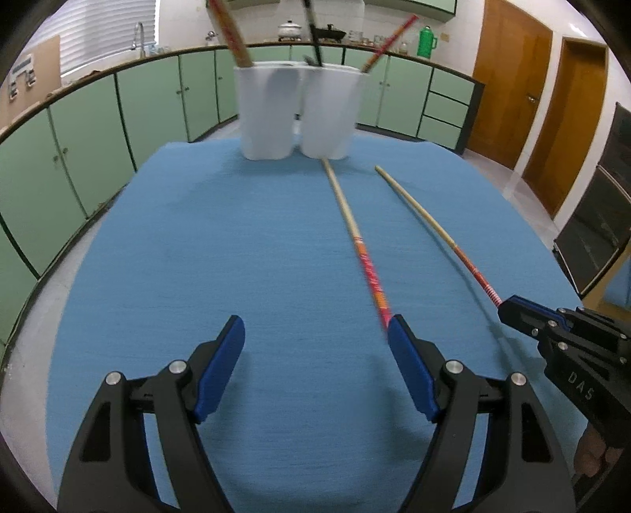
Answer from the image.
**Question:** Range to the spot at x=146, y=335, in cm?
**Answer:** 11.9 cm.

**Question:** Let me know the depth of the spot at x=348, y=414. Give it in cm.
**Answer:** 10.4 cm.

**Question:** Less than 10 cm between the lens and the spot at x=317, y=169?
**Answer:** No.

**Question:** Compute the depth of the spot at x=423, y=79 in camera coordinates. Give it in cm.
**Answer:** 139.1 cm.

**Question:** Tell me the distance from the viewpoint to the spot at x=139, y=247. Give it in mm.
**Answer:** 167 mm.

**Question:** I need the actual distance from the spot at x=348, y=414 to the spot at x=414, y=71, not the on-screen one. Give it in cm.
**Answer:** 213.6 cm.

